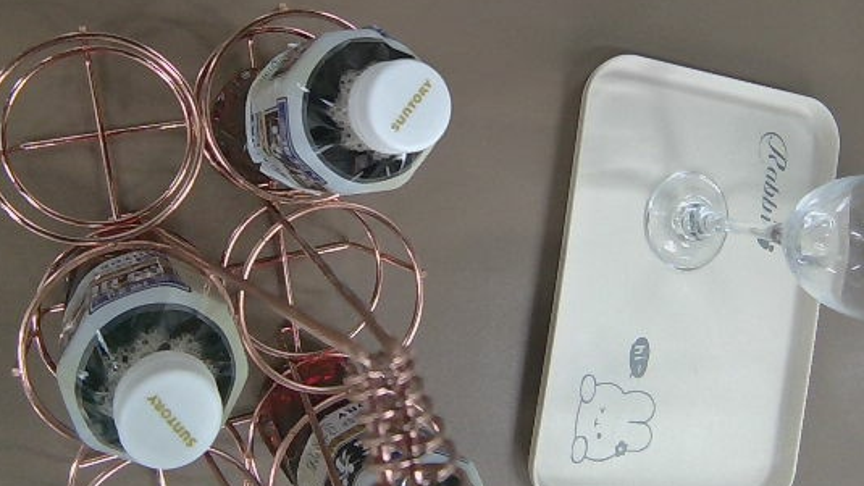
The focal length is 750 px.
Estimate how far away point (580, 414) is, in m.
0.51
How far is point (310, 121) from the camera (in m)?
0.29
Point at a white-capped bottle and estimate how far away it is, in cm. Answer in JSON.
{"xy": [349, 112], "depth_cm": 26.5}
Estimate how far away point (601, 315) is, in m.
0.51
